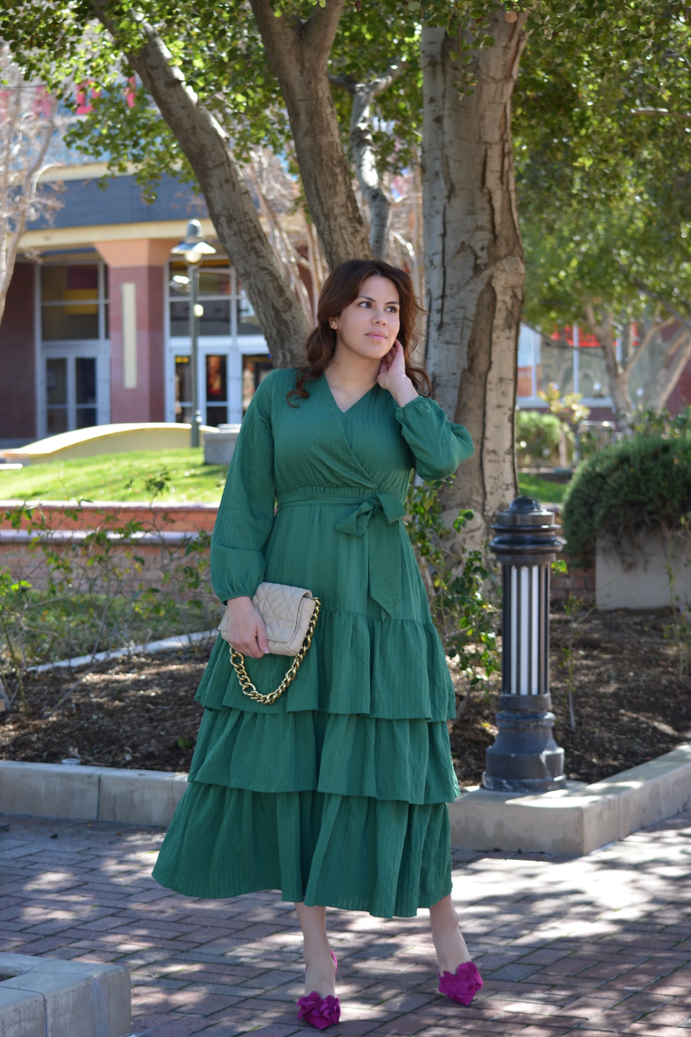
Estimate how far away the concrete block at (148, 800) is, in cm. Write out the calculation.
Endpoints: (99, 786), (184, 791)
Real span ≈ 36.4 cm
Span in the image = √((184 − 99)² + (791 − 786)²) = 85 px
Focal length ≈ 1230 px
Distance from the camera = focal length × real span ÷ span in the image = 1230 × 36.4 ÷ 85 = 526.7 cm
